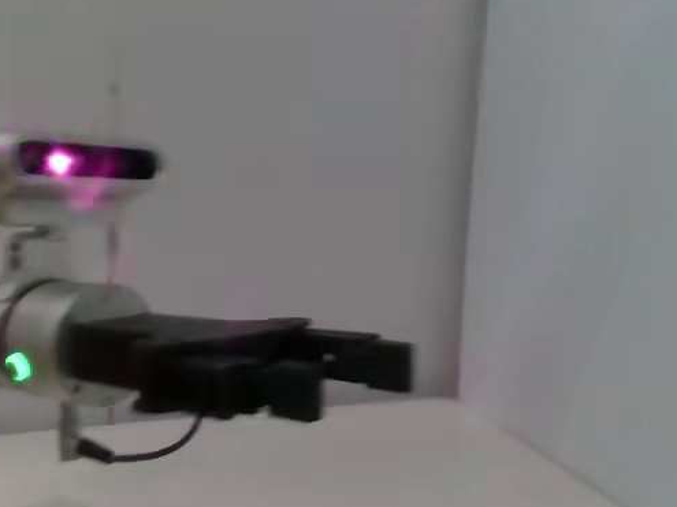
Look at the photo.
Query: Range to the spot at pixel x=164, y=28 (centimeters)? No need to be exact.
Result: 75 cm
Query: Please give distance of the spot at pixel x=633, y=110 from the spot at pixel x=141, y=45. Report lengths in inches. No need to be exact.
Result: 17 in
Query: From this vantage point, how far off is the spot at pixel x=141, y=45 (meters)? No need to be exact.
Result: 0.75 m
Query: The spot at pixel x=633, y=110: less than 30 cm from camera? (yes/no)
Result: no
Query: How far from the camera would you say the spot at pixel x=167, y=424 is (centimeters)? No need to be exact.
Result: 80 cm
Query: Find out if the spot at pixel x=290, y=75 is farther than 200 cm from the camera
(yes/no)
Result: no
